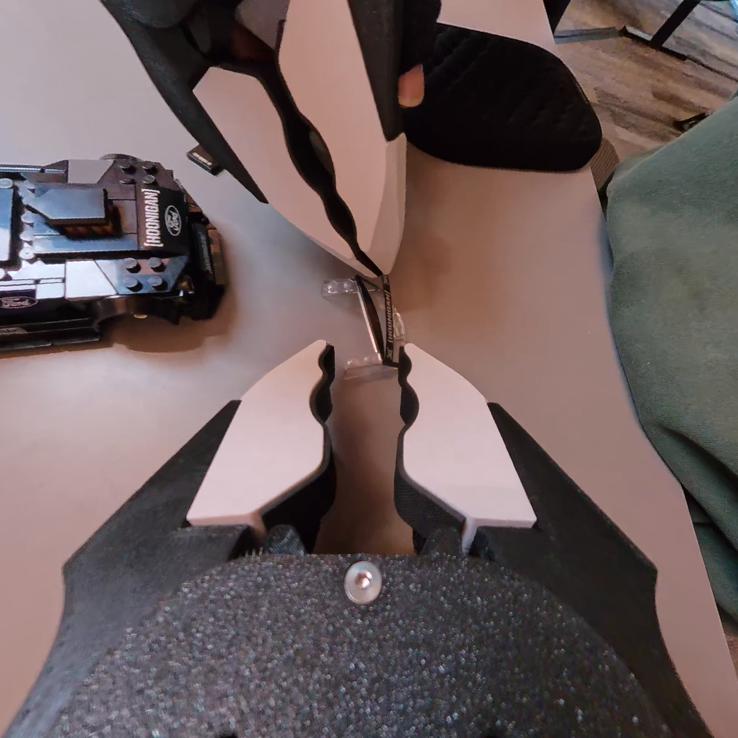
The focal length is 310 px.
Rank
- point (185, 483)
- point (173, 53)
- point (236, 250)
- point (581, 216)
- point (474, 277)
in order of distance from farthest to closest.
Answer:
point (581, 216) → point (474, 277) → point (236, 250) → point (173, 53) → point (185, 483)

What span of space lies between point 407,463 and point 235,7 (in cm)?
14.8

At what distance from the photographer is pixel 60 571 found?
105 millimetres

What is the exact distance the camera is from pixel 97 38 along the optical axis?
0.181m

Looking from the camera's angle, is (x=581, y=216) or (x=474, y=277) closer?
(x=474, y=277)

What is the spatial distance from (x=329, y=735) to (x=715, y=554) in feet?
0.833

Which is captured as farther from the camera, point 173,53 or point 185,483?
point 173,53

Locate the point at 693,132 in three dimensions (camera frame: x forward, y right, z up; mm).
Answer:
(186, 195, 142)

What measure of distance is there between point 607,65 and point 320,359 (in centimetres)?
291.2

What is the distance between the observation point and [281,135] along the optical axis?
4.31 inches

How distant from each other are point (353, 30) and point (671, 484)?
25.8cm

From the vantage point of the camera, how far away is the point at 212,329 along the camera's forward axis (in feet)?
0.474

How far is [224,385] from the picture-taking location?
138 millimetres

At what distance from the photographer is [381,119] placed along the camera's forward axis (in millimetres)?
97

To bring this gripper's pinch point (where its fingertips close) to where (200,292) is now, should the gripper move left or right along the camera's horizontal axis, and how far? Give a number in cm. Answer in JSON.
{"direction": "left", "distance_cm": 7.2}

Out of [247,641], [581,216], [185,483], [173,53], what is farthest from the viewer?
[581,216]

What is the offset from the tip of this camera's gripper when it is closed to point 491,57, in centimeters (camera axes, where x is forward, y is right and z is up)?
(9.6, 9.6, 23.1)

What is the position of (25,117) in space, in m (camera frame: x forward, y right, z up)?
(0.154, -0.172, 0.125)

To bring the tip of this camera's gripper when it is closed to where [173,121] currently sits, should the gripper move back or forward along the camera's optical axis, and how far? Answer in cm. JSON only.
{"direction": "forward", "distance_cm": 3.2}

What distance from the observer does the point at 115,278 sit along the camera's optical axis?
115 millimetres

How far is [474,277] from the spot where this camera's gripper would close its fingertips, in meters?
0.096

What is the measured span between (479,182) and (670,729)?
0.260 metres

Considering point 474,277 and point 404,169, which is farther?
point 474,277

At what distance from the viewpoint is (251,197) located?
17.2cm

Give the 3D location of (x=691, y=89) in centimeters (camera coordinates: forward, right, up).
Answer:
(203.9, 212.5, 184.1)

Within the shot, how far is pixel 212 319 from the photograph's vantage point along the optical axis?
146 mm

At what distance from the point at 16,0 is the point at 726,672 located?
51.8 cm
